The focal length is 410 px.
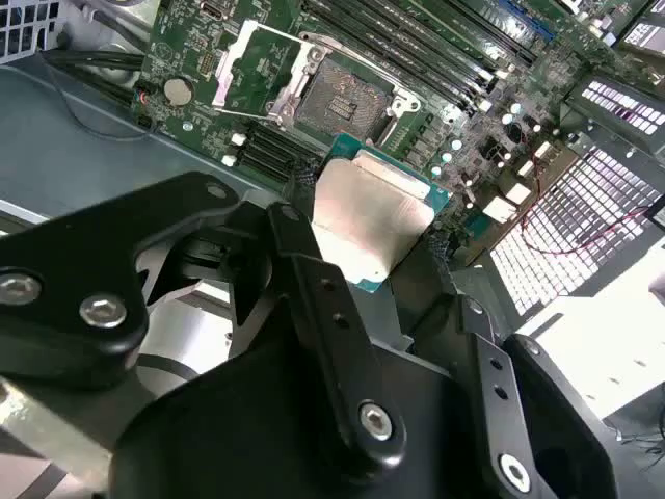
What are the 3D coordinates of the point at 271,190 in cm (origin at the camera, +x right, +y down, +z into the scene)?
(-5.1, -4.9, 35.6)

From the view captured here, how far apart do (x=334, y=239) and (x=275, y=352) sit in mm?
79

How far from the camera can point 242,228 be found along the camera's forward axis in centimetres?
10.5

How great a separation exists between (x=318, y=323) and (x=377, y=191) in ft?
0.263

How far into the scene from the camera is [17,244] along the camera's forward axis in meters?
0.067

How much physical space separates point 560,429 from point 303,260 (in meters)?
0.070

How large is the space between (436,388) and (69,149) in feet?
0.914

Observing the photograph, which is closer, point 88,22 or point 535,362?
point 535,362

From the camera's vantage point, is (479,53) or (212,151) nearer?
(479,53)

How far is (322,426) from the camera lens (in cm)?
6.2

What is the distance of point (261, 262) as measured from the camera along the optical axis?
0.103 metres

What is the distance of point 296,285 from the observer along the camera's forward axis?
0.083 metres

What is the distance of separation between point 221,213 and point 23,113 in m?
0.256

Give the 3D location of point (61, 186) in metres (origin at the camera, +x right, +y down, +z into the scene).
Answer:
(-0.155, -0.035, 0.235)

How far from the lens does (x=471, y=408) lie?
8.0cm

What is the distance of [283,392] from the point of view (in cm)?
6.7

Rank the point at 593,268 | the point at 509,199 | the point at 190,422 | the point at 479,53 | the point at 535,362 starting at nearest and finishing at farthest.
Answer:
the point at 190,422, the point at 535,362, the point at 593,268, the point at 479,53, the point at 509,199

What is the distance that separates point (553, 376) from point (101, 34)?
1.178 ft

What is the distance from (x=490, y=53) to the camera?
287mm

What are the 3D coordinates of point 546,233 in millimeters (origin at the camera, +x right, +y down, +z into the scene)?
(156, -10, 297)

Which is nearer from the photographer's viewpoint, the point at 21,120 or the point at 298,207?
the point at 298,207

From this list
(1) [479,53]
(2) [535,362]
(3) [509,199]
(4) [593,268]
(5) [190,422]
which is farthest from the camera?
(3) [509,199]

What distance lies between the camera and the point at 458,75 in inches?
11.69
